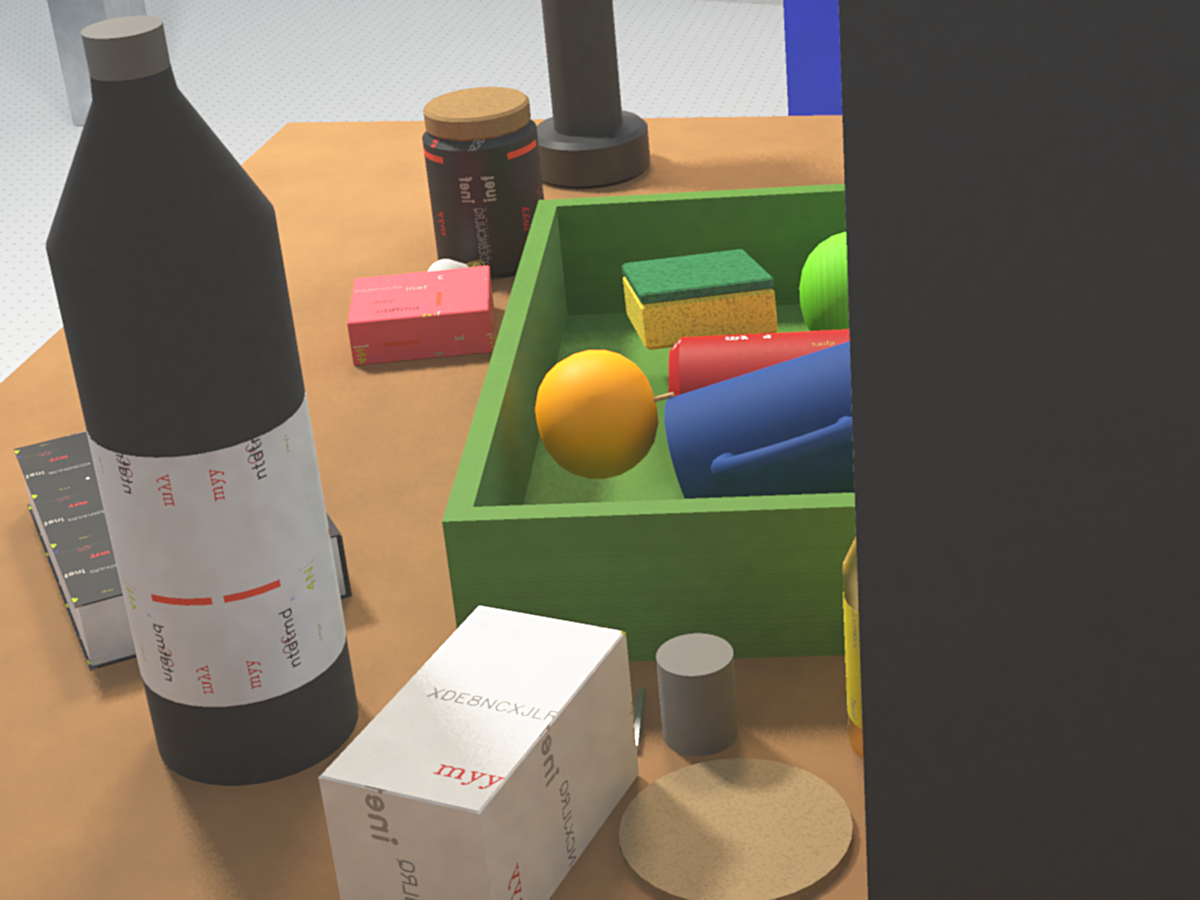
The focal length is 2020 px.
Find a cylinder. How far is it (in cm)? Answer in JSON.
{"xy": [697, 694], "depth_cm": 82.3}
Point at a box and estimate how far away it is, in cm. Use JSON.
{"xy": [421, 315], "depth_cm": 120.9}
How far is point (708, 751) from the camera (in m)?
0.84
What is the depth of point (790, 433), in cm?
93.7
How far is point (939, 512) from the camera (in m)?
0.55
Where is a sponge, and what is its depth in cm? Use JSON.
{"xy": [698, 297], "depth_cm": 105.7}
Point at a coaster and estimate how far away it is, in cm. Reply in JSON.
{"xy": [736, 832], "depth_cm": 78.4}
